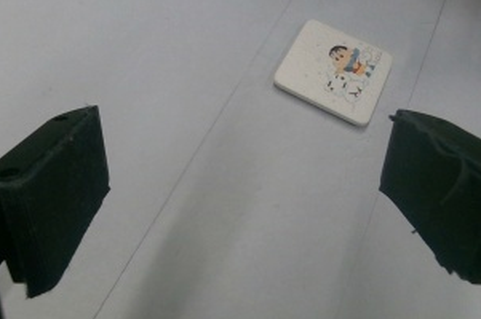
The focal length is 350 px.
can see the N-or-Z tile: NO.
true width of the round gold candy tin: Not found.
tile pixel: [334, 70]
